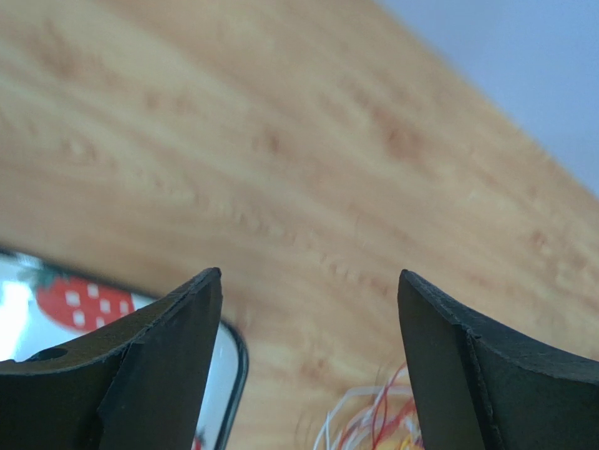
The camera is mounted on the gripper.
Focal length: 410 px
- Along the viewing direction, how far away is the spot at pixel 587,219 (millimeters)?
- 699 mm
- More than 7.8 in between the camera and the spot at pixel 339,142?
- Yes
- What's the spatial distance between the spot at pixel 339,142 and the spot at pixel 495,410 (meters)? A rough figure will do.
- 0.40 m
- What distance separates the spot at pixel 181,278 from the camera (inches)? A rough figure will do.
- 14 in
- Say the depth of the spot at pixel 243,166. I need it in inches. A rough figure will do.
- 15 in
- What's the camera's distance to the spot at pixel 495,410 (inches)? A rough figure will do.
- 3 in
